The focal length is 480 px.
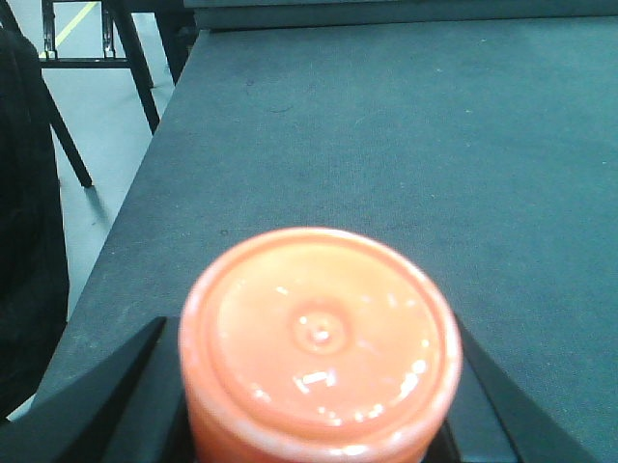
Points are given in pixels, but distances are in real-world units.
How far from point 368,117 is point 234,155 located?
0.625 feet

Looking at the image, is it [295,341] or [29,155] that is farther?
[29,155]

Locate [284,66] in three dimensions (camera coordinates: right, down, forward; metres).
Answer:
(-0.019, -0.237, 0.772)

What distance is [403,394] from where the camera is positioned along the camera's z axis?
0.241ft

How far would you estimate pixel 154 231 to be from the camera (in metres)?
0.528

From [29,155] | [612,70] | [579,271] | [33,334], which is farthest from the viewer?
[33,334]

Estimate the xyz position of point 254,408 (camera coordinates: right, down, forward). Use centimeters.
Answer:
(-0.6, 2.9, 7.2)

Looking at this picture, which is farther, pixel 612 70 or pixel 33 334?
pixel 33 334

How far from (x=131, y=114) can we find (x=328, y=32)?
166.1 centimetres

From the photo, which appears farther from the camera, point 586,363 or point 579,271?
point 579,271

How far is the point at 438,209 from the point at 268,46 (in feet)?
1.535

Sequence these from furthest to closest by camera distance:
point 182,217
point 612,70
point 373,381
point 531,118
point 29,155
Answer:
point 29,155
point 612,70
point 531,118
point 182,217
point 373,381

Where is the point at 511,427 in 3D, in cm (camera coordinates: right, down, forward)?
(3.2, 3.2, 7.2)

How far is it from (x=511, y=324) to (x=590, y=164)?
10.03 inches

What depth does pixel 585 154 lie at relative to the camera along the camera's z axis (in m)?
0.558

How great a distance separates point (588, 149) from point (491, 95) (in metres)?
0.149

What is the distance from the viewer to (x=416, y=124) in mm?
627

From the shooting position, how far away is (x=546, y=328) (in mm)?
404

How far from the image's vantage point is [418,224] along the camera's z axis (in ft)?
1.641

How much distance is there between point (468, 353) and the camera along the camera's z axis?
9.0cm

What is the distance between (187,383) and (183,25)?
57.16 inches

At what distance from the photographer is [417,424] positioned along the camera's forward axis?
70 millimetres

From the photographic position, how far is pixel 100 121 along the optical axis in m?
2.255
